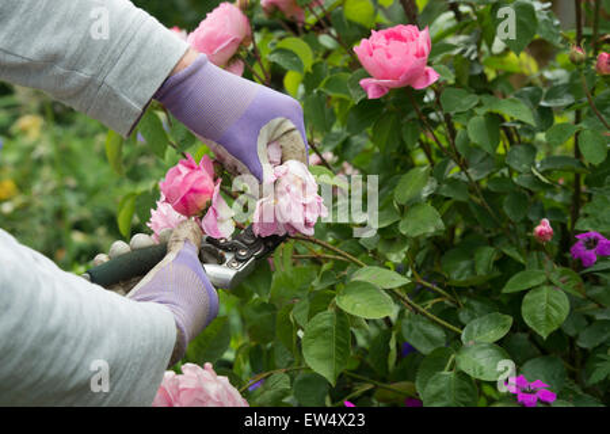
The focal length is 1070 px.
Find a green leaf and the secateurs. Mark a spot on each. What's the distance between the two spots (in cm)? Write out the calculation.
Green leaf: pixel (327, 343), depth: about 110.1 cm
Secateurs: pixel (210, 255), depth: about 112.2 cm
Offset across the image: about 15.1 cm
Depth offset = 112.2 - 110.1 = 2.1 cm
Straight-line distance = sqrt(offset across the image^2 + depth offset^2) = sqrt(15.1^2 + 2.1^2) = 15.2 cm
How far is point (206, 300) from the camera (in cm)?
102.9
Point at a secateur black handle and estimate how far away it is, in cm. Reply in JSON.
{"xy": [128, 265], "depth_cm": 107.7}
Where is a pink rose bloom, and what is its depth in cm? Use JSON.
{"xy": [197, 389], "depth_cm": 104.2}
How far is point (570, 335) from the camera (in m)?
1.251
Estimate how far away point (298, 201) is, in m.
1.045
